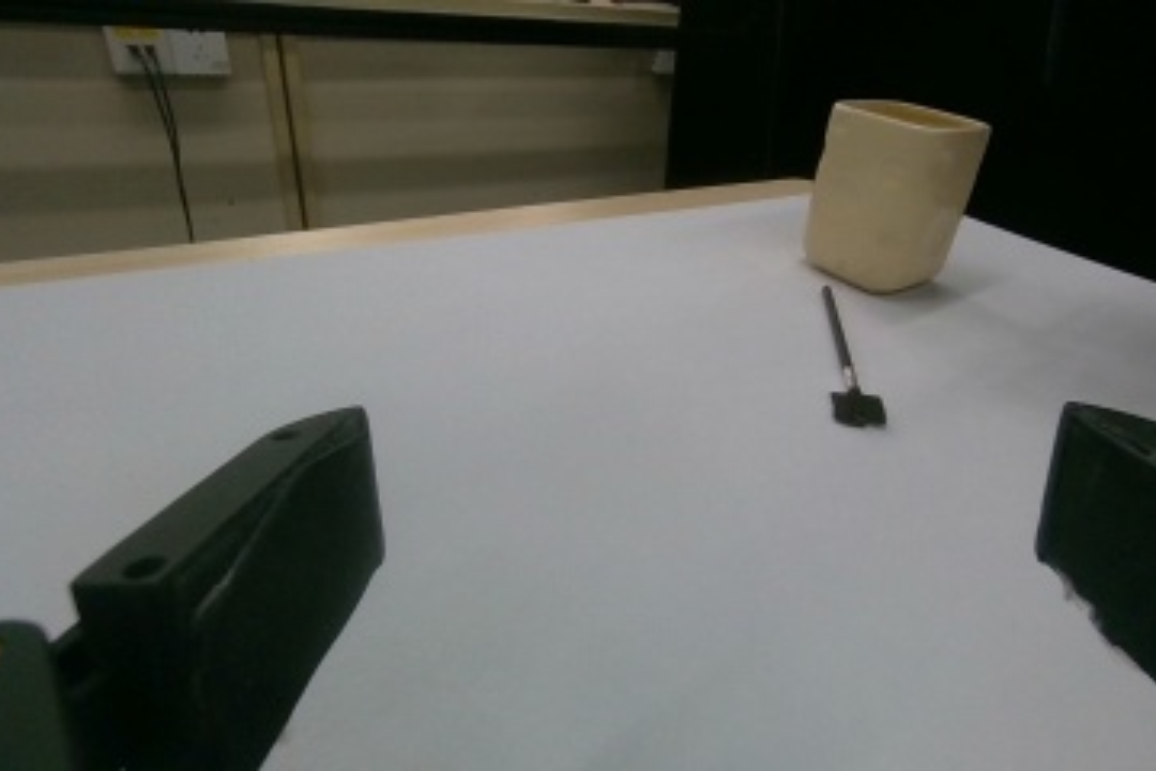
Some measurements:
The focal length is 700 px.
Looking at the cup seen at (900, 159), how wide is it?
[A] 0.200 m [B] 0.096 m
[B] 0.096 m
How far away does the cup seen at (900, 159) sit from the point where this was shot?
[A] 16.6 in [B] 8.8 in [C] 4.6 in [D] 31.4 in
[A] 16.6 in
